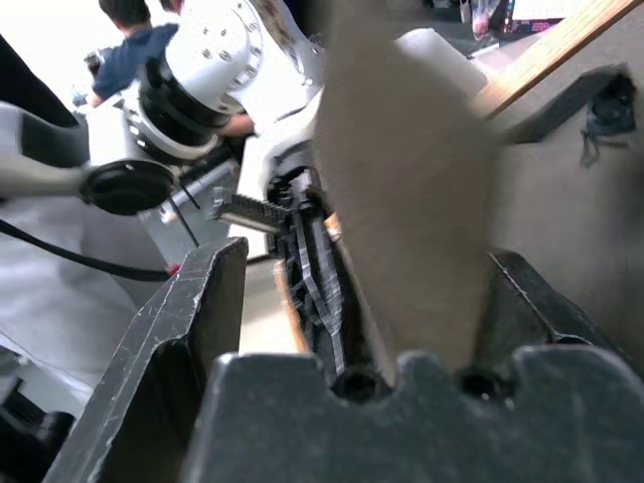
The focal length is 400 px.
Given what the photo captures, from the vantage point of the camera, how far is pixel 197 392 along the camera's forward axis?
67 mm

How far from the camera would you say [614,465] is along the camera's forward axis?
0.042 metres

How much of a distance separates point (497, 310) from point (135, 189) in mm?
279

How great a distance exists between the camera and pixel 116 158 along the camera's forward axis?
0.900 feet

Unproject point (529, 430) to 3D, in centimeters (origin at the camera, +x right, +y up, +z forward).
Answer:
(2.4, -2.2, 4.5)

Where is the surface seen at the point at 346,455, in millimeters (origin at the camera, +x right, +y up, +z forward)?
(3, -23, 43)

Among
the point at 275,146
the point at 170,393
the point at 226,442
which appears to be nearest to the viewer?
the point at 226,442

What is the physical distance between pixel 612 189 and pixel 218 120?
0.716ft

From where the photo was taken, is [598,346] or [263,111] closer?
[598,346]

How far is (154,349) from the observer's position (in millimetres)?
63

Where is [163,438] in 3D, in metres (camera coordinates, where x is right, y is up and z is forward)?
(-0.025, -0.033, 0.065)

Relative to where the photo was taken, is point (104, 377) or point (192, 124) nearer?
point (104, 377)

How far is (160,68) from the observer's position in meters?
0.241

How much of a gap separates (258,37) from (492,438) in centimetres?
21.1

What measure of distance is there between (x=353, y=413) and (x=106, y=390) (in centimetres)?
4.0

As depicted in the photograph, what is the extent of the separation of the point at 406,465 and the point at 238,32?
0.707ft

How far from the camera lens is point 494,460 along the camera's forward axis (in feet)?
0.138

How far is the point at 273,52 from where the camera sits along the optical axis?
206mm

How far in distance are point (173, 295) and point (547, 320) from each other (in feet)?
0.219

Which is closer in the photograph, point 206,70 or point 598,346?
point 598,346

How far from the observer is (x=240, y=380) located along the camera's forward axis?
0.051 metres

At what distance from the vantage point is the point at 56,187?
28.9 centimetres

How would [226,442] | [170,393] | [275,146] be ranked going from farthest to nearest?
[275,146], [170,393], [226,442]
